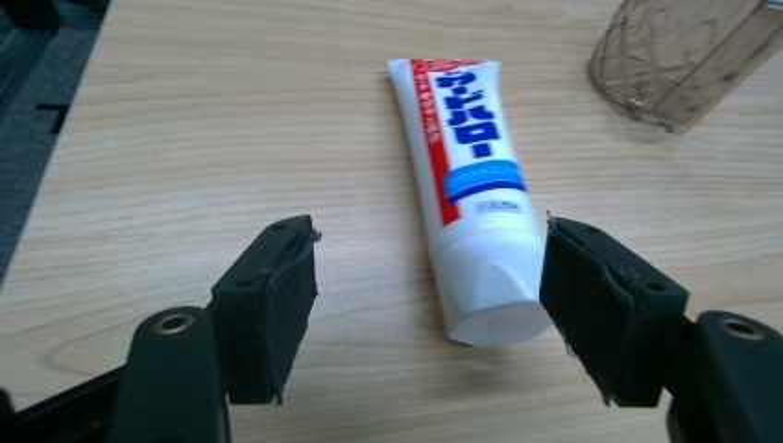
### Width of the white toothpaste tube seen at <484, 240> please.
38 millimeters

